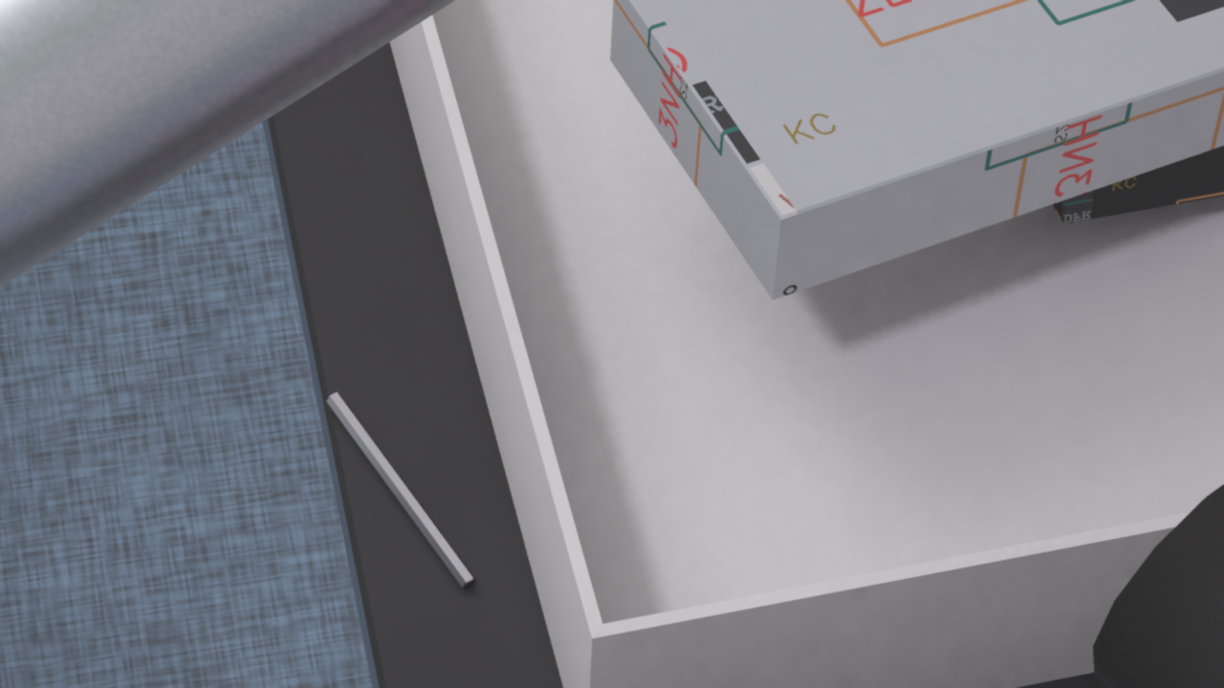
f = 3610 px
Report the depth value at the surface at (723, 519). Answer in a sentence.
Along the camera's viewing axis, the surface at (723, 519) is 111.4 centimeters out.
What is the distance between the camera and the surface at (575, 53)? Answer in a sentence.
From where the picture was taken, the surface at (575, 53) is about 122.4 centimeters away.
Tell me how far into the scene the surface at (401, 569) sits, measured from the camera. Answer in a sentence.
In camera coordinates, the surface at (401, 569) has a depth of 110.3 centimeters.
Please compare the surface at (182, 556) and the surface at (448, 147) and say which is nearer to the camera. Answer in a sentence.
Between the surface at (182, 556) and the surface at (448, 147), the one closer to the camera is the surface at (448, 147).
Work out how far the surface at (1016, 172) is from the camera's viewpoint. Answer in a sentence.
From the lens, the surface at (1016, 172) is about 109.3 centimeters away.
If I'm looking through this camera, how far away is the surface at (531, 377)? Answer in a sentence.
The surface at (531, 377) sits 105.5 centimeters from the camera.
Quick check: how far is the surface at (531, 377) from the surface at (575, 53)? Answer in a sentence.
Between the surface at (531, 377) and the surface at (575, 53), the distance is 20.1 centimeters.
